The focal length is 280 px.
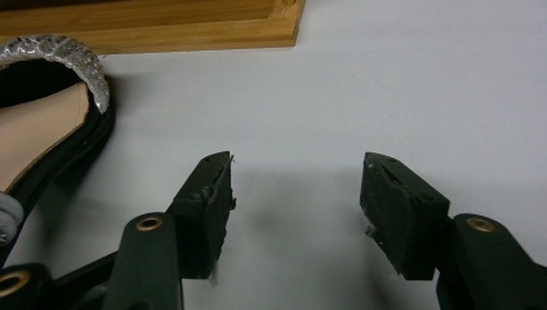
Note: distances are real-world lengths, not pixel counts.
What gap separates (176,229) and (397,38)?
170 millimetres

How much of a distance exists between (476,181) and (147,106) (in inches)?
7.14

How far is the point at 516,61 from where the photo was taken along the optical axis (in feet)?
0.473

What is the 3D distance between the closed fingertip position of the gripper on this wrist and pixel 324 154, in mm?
28

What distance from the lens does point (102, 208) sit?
0.461 ft

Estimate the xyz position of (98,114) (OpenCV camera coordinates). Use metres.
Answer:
(-0.102, -0.024, 0.164)

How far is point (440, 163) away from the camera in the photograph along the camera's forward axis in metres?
0.121

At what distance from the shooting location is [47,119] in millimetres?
164

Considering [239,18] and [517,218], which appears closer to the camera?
[517,218]

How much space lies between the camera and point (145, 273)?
51mm

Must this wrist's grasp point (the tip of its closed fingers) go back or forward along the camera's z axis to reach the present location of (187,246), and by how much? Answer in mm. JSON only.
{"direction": "back", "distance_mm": 42}

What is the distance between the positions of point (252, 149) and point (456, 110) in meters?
0.101

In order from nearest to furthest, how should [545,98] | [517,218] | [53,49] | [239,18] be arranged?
[517,218] → [545,98] → [53,49] → [239,18]

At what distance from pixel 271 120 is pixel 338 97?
3.9cm

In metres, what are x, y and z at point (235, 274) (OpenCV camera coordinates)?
(-0.015, 0.047, 0.111)

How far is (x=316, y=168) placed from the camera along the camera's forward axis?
0.131 metres

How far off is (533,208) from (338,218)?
7.1cm

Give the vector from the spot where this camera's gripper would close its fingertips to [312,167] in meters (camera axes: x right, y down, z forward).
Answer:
(0.010, -0.001, 0.019)

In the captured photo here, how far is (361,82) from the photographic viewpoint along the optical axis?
0.157 meters

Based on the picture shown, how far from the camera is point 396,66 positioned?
0.158 m

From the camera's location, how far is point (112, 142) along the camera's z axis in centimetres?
16.7

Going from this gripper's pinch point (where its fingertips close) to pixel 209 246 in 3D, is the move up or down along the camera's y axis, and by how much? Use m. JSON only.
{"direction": "down", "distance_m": 0.017}

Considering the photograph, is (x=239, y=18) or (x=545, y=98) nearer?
(x=545, y=98)

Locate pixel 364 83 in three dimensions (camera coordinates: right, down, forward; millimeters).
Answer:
(51, -40, 155)

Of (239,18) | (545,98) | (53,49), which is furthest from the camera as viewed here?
(239,18)

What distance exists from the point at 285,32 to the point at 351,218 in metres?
0.127

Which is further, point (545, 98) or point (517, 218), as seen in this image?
point (545, 98)
